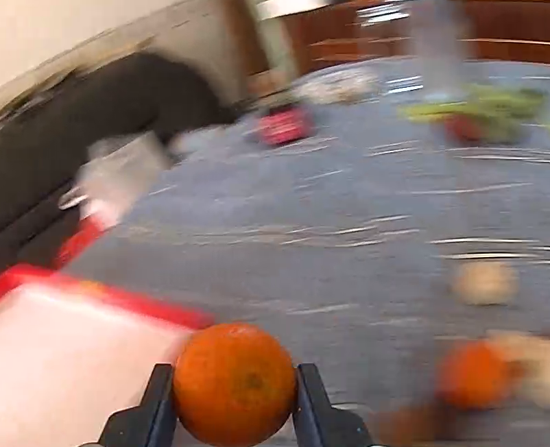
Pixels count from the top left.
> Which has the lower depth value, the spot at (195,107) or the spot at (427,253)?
the spot at (427,253)
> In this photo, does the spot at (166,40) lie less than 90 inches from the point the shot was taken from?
yes
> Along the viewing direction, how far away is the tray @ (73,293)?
approx. 12.7 inches
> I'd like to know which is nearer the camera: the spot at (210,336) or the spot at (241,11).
the spot at (210,336)
